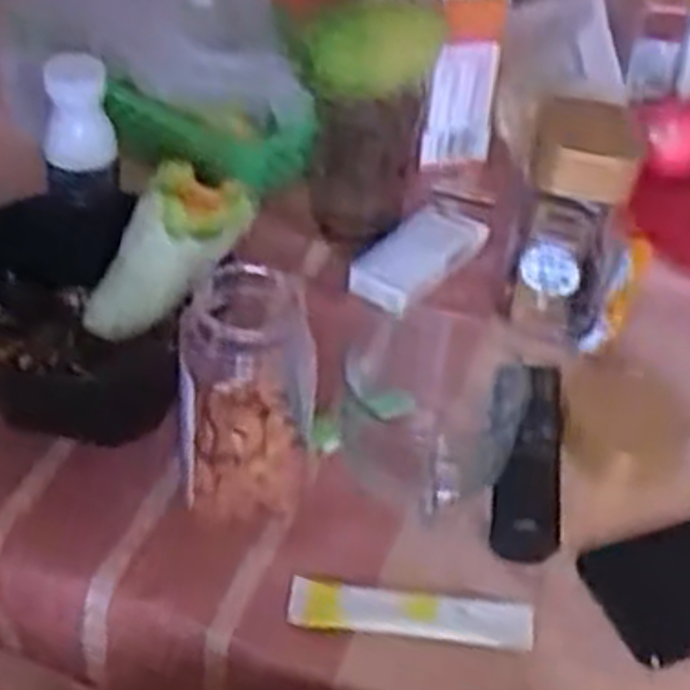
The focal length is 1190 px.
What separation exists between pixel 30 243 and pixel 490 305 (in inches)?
11.50

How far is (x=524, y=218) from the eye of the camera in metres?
0.74

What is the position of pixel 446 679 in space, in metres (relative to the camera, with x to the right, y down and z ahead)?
(0.050, 0.164, 0.578)

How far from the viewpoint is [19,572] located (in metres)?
0.61

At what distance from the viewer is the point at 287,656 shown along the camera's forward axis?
58.7 cm

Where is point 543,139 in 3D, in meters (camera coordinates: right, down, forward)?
(0.116, -0.120, 0.699)

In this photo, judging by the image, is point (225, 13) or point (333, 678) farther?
point (225, 13)

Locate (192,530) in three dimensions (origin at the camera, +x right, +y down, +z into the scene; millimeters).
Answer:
(-79, 97, 617)

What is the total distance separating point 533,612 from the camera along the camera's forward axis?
607mm

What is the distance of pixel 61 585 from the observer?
0.61 meters

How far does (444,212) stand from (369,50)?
0.548ft

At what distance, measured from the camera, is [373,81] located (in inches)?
28.54

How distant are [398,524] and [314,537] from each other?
0.05 m

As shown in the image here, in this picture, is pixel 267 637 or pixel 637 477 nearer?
pixel 267 637

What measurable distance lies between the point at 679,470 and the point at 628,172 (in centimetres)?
17.2

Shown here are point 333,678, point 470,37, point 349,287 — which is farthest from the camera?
point 470,37

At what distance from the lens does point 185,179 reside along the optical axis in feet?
2.23

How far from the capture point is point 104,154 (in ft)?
2.61

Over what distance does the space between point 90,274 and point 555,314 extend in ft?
0.96

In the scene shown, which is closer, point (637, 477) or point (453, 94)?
point (637, 477)

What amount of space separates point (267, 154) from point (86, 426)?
10.22 inches

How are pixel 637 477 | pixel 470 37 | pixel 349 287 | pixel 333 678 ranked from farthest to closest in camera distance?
pixel 470 37 → pixel 349 287 → pixel 637 477 → pixel 333 678

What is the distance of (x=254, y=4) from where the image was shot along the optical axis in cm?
88.7
